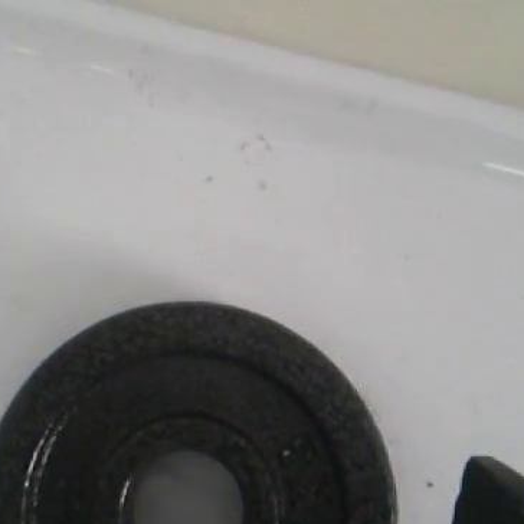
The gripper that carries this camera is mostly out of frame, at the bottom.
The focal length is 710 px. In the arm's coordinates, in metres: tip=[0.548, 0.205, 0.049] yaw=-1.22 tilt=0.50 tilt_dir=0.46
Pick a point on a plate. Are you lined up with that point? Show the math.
Plate: at (326, 475)
Where the gripper would land: (219, 483)
Offset right in the image ≈ 0.022 m
Offset up in the image ≈ 0.003 m
Image right, in the arm's axes = (cos(yaw), sin(yaw)) = (cos(-1.22), sin(-1.22)) = (0.344, -0.939)
Image up, in the arm's axes = (-sin(yaw), cos(yaw)) = (0.939, 0.344)
Move = offset right · image right + offset up · image up = 0.022 · (0.344, -0.939) + 0.003 · (0.939, 0.344) = (0.010, -0.020) m
Goal = tip + move = (0.548, 0.205) + (0.010, -0.020) = (0.558, 0.185) m
Length of the move = √(0.010² + (-0.020)²) = 0.022 m
Lined up (within 0.02 m)? 0.022 ≥ 0.02, so no
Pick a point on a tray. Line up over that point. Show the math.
Tray: at (190, 189)
Where the gripper would land: (219, 483)
Offset right in the image ≈ -0.009 m
Offset up in the image ≈ 0.071 m
Image right, in the arm's axes = (cos(yaw), sin(yaw)) = (cos(-1.22), sin(-1.22)) = (0.344, -0.939)
Image up, in the arm's axes = (-sin(yaw), cos(yaw)) = (0.939, 0.344)
Move = offset right · image right + offset up · image up = -0.009 · (0.344, -0.939) + 0.071 · (0.939, 0.344) = (0.064, 0.033) m
Goal = tip + move = (0.548, 0.205) + (0.064, 0.033) = (0.612, 0.238) m
Length of the move = √(0.064² + 0.033²) = 0.072 m
Already lined up (within 0.02 m)? 0.072 ≥ 0.02, so no
